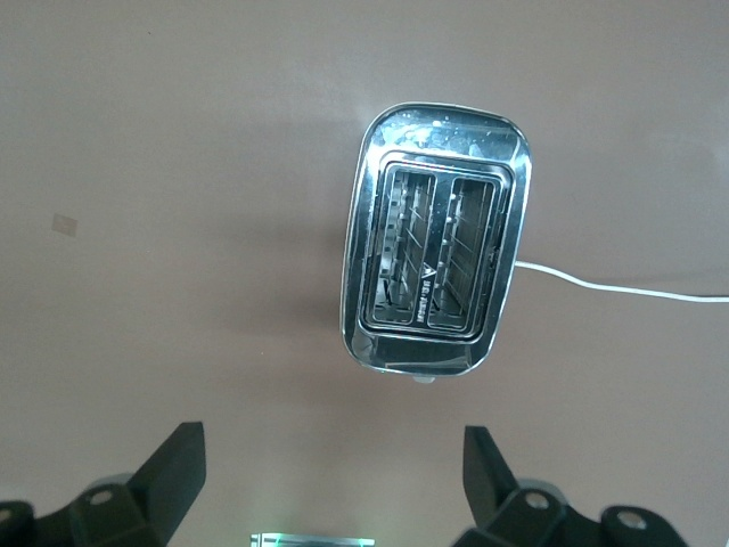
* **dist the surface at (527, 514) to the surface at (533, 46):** 55.9 cm
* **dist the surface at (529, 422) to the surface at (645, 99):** 46.1 cm
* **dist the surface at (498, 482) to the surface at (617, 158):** 56.4 cm
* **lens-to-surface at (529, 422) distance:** 65.0 cm
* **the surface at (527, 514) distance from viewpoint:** 10.0 cm
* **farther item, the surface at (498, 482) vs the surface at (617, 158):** the surface at (617, 158)
